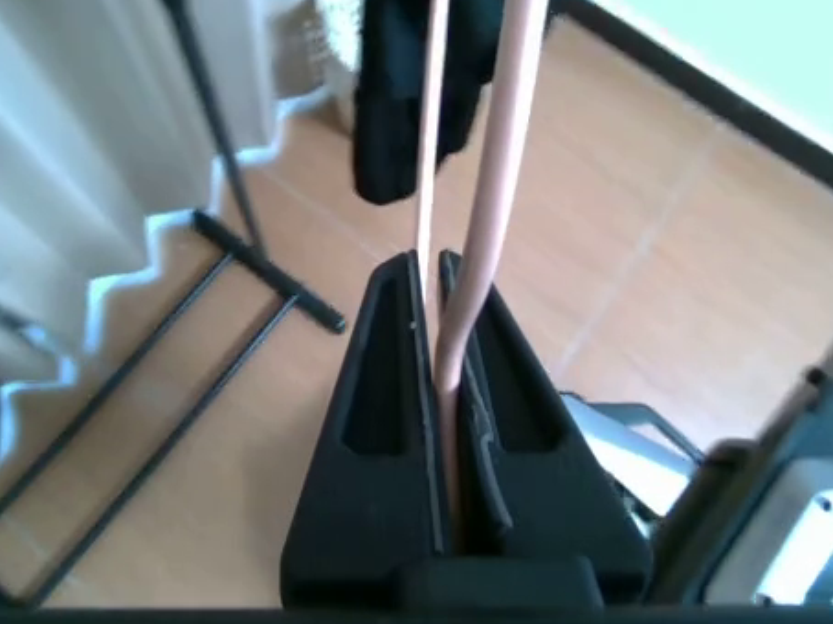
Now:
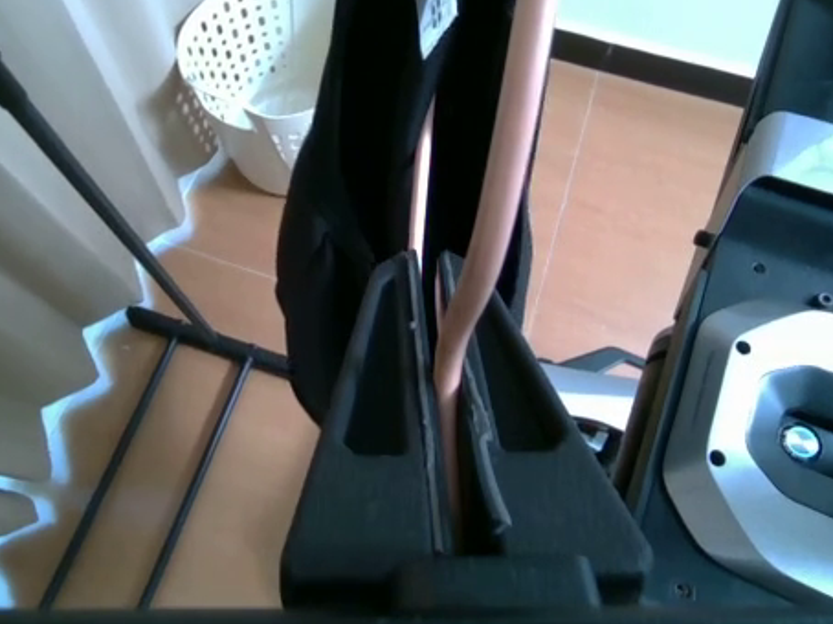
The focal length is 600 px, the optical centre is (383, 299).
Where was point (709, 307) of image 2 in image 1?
[802, 450]
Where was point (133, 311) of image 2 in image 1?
[199, 214]
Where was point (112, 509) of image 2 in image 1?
[128, 392]
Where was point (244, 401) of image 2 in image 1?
[278, 333]
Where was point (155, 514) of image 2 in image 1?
[164, 410]
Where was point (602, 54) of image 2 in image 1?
[733, 106]
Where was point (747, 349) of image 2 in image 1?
[828, 507]
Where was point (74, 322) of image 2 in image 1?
[142, 207]
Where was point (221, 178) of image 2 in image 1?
[318, 112]
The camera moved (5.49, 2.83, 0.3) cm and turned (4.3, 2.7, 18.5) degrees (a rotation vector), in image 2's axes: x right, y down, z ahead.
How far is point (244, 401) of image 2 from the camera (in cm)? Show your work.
Same point in image 1: (278, 333)
Lens distortion: small
Without the rotation = (278, 333) rotated by (-4.3, -2.7, -18.5) degrees = (272, 415)
Shift in x = 272 - 244 = 28 px
Pixels from centre = 272 - 383 = -111 px
Depth = (focal length * move right - pixels from centre * move ahead) / shift = (600 * 5.49 - (-111) * 0.3) / 28 = (3294 - (-33.3)) / 28 = 3327.3 / 28 = 118.8 cm
